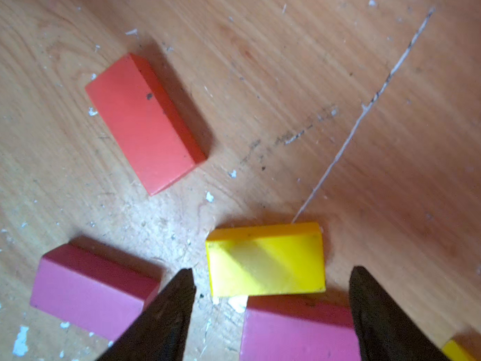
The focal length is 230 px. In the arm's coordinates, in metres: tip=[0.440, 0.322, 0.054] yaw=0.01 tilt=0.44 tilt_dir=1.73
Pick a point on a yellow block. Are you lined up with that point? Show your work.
Yellow block: at (262, 260)
Spot straight below the gripper: (277, 257)
Error right in the image ≈ -0.008 m
Error up in the image ≈ -0.002 m
Image right, in the arm's axes = (cos(yaw), sin(yaw)) = (cos(0.01), sin(0.01)) = (1.000, 0.010)
Image up, in the arm's axes = (-sin(yaw), cos(yaw)) = (-0.010, 1.000)
Move = error right × image right + error up × image up = -0.008 × (1.000, 0.010) + (-0.002) × (-0.010, 1.000) = (-0.008, -0.002) m
Target = tip + move = (0.440, 0.322) + (-0.008, -0.002) = (0.432, 0.320) m
Distance to move = √((-0.008)² + (-0.002)²) = 0.008 m
Lined up (within 0.02 m)? 0.008 < 0.02, so yes
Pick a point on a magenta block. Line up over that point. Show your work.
Magenta block: at (91, 292)
Spot straight below the gripper: (277, 257)
Error right in the image ≈ -0.099 m
Error up in the image ≈ -0.023 m
Image right, in the arm's axes = (cos(yaw), sin(yaw)) = (cos(0.01), sin(0.01)) = (1.000, 0.010)
Image up, in the arm's axes = (-sin(yaw), cos(yaw)) = (-0.010, 1.000)
Move = error right × image right + error up × image up = -0.099 × (1.000, 0.010) + (-0.023) × (-0.010, 1.000) = (-0.099, -0.024) m
Target = tip + move = (0.440, 0.322) + (-0.099, -0.024) = (0.341, 0.298) m
Distance to move = √((-0.099)² + (-0.024)²) = 0.102 m
Lined up before the move (within 0.02 m)? 0.102 ≥ 0.02, so no
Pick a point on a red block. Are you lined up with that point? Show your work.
Red block: at (132, 102)
Spot straight below the gripper: (277, 257)
Error right in the image ≈ -0.074 m
Error up in the image ≈ 0.071 m
Image right, in the arm's axes = (cos(yaw), sin(yaw)) = (cos(0.01), sin(0.01)) = (1.000, 0.010)
Image up, in the arm's axes = (-sin(yaw), cos(yaw)) = (-0.010, 1.000)
Move = error right × image right + error up × image up = -0.074 × (1.000, 0.010) + 0.071 × (-0.010, 1.000) = (-0.075, 0.070) m
Target = tip + move = (0.440, 0.322) + (-0.075, 0.070) = (0.365, 0.392) m
Distance to move = √((-0.075)² + 0.070²) = 0.103 m
Lined up (within 0.02 m)? 0.103 ≥ 0.02, so no
